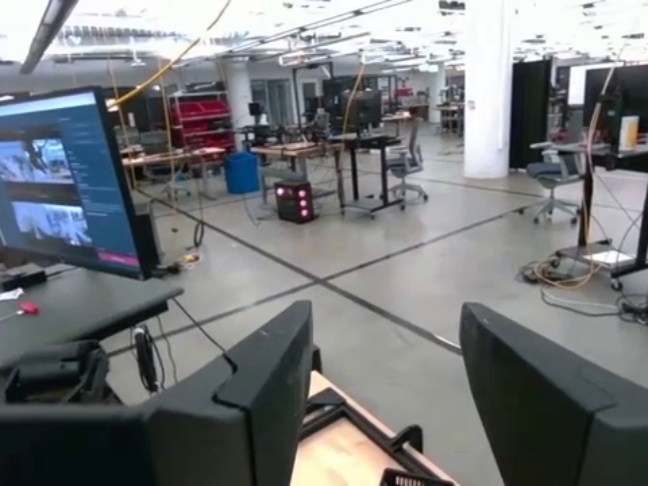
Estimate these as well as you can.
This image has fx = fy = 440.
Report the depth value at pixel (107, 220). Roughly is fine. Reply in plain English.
From the viewpoint of this photo, pixel (107, 220) is 104 cm away.

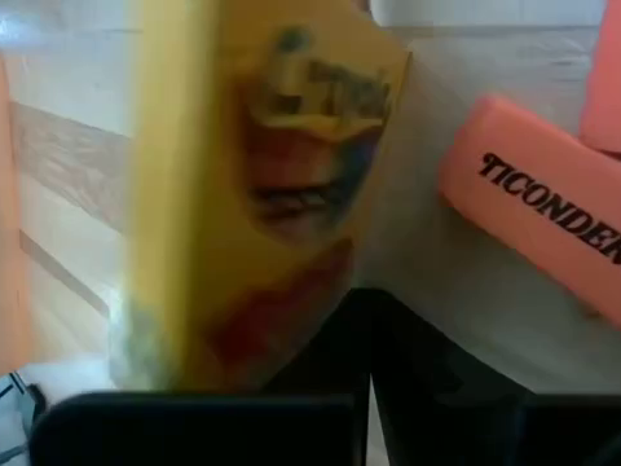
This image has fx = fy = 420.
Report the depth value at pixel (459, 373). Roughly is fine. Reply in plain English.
From the viewpoint of this photo, pixel (459, 373) is 6 cm away.

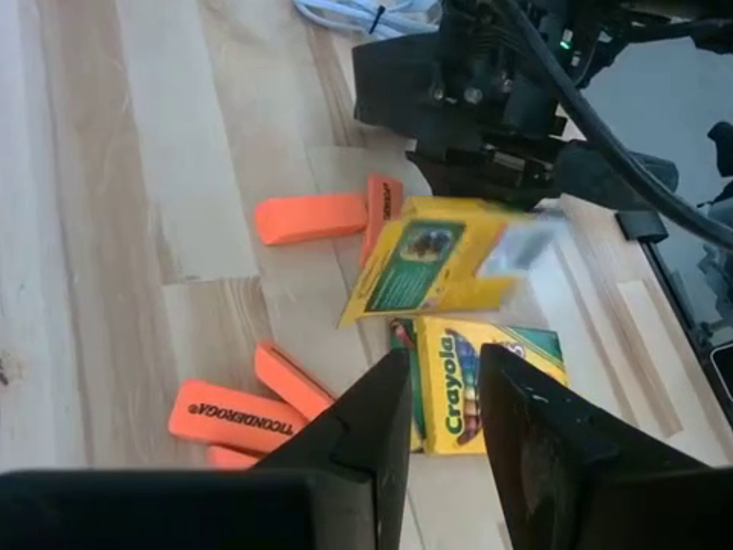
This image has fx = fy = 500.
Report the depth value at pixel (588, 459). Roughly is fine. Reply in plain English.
From the viewpoint of this photo, pixel (588, 459) is 6 cm away.

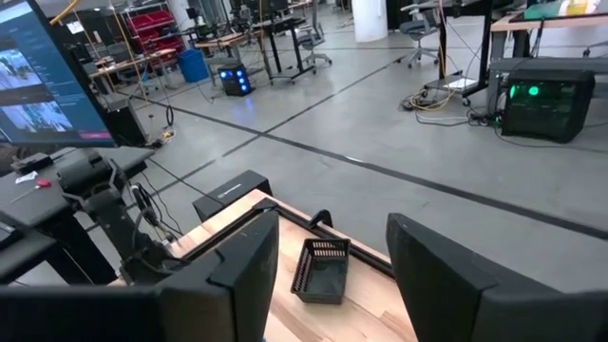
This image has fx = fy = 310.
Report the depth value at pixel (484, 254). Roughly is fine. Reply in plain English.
From the viewpoint of this photo, pixel (484, 254) is 175 cm away.

